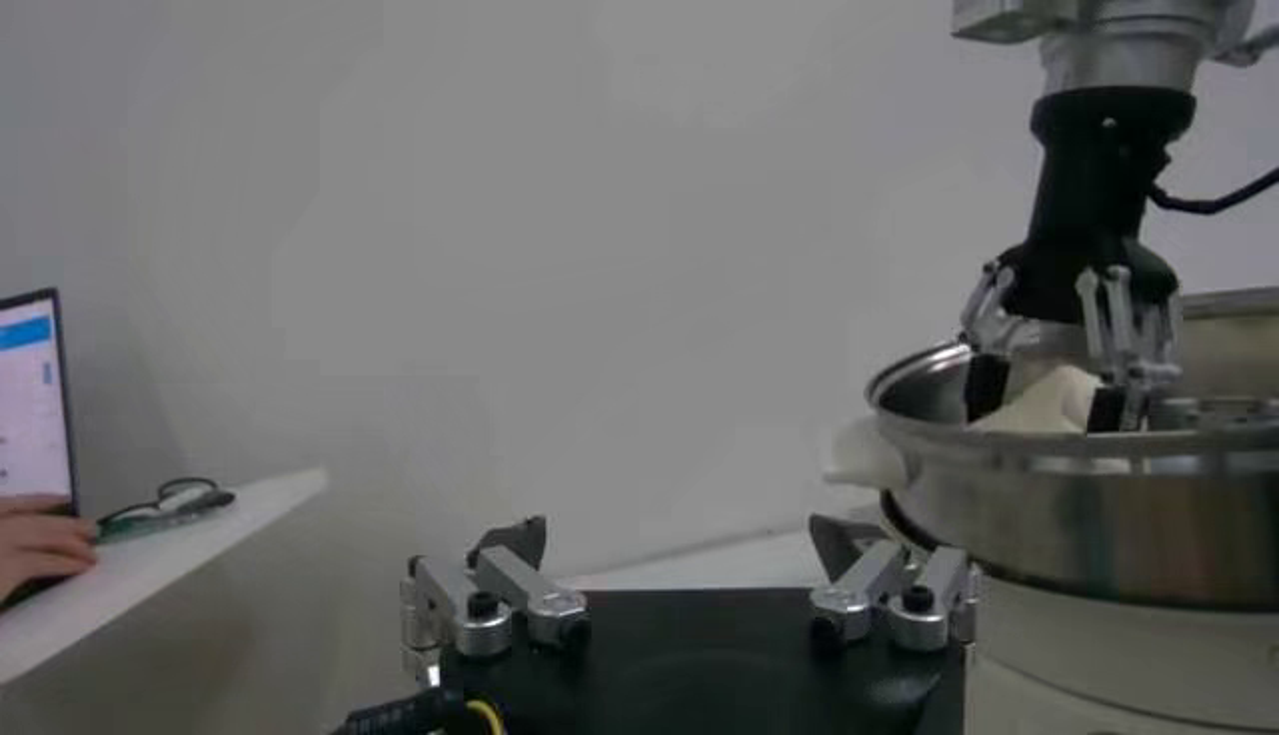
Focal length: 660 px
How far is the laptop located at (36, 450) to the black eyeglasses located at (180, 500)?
around 20.3 centimeters
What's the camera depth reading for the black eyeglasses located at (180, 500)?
around 62.1 centimeters
